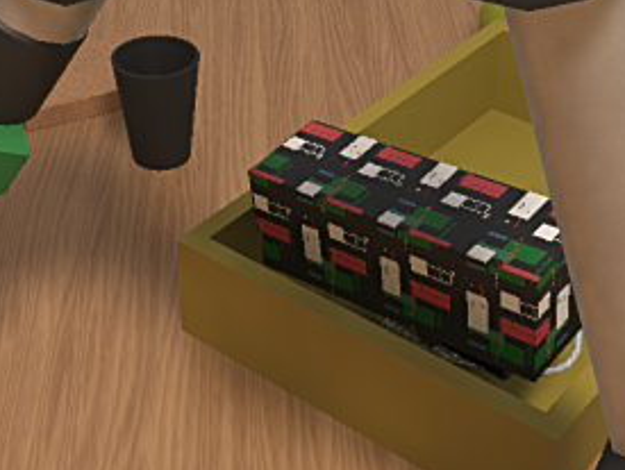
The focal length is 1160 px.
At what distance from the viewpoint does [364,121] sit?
0.825 m

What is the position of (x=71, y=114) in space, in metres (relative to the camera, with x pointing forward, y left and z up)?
(0.952, 0.199, 0.099)

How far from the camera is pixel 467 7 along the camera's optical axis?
1137 mm

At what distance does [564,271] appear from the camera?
61.7cm

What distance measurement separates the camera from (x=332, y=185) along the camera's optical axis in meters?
0.675

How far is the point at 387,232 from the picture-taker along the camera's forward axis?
0.646 metres

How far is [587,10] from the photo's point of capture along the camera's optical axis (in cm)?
35.6

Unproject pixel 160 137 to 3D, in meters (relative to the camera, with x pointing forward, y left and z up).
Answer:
(0.880, 0.116, 0.074)

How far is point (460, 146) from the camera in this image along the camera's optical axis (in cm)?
93.5

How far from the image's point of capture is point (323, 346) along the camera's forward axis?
0.670 m

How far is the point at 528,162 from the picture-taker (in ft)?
3.017
